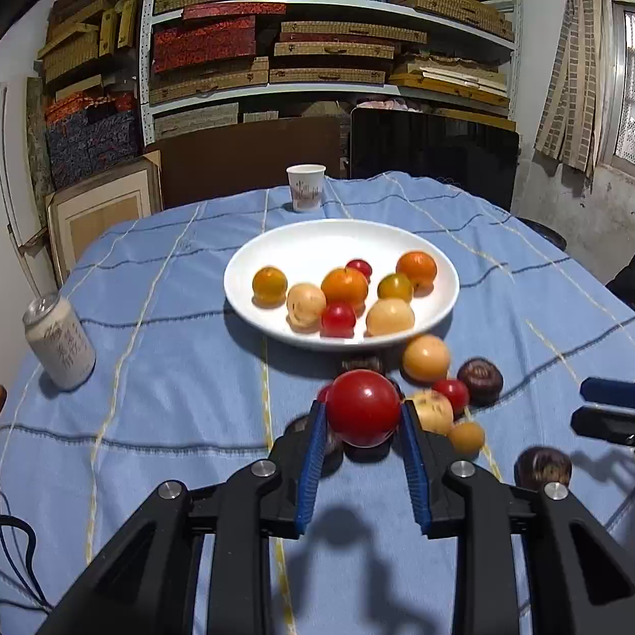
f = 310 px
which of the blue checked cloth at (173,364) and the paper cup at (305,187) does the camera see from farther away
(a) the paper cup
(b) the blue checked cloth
(a)

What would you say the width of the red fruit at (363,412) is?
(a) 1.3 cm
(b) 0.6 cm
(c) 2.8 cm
(c)

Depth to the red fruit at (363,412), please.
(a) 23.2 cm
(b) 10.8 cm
(b)

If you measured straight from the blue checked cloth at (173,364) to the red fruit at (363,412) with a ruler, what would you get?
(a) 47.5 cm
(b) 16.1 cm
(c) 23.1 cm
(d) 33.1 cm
(c)

